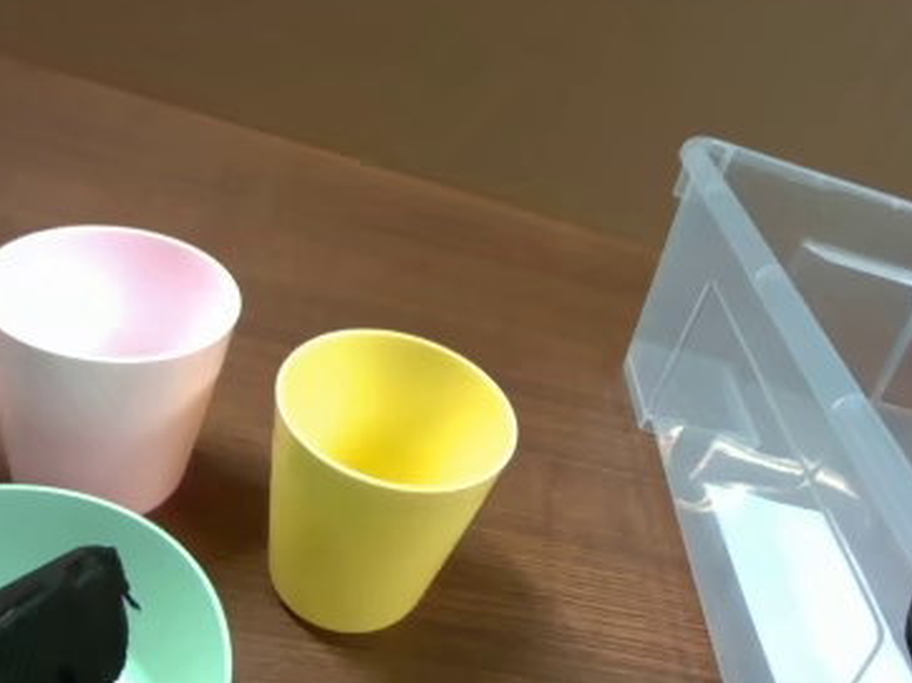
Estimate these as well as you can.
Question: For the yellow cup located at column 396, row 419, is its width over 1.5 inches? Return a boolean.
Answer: True

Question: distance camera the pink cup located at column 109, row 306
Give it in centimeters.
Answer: 29.5 centimeters.

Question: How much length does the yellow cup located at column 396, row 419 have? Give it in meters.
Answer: 0.098 meters.

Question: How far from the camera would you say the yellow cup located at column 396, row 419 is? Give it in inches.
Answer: 11.8 inches.

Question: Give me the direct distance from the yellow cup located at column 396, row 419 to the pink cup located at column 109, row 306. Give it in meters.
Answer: 0.112 meters.

